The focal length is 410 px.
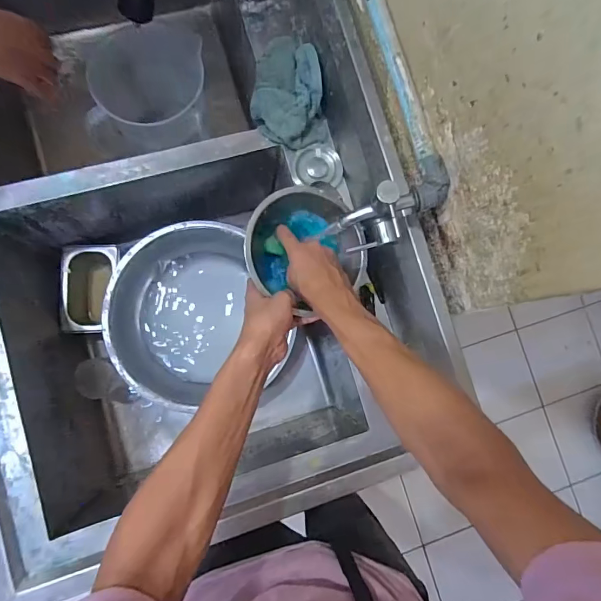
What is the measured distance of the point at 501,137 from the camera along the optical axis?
0.398 m

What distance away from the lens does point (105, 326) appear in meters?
0.828

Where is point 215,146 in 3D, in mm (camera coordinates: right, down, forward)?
(-144, -262, 702)

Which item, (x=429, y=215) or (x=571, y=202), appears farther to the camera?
(x=429, y=215)

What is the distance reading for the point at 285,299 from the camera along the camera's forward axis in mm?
496

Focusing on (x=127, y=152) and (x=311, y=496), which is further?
(x=127, y=152)

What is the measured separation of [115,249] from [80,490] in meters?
0.466

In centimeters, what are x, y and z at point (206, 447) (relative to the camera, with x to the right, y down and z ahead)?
(-9.2, 14.4, 40.6)

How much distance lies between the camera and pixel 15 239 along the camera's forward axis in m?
0.691

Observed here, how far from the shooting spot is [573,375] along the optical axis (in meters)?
1.662

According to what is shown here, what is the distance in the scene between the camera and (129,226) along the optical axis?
871mm

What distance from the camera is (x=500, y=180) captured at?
0.416 meters

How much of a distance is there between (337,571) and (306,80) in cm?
70.5

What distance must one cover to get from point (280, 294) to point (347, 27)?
1.323ft

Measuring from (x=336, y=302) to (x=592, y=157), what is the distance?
0.277 m

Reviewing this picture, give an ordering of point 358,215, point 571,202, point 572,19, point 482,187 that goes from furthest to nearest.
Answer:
point 358,215, point 482,187, point 571,202, point 572,19

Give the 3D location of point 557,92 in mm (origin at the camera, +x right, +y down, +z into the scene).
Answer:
(200, -162, 322)

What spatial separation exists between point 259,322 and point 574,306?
65.66 inches

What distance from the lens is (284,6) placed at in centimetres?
73.3

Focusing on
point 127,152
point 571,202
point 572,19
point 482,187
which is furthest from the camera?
point 127,152

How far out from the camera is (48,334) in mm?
751

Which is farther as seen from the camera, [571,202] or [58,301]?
[58,301]

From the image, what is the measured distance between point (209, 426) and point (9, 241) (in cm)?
51.9
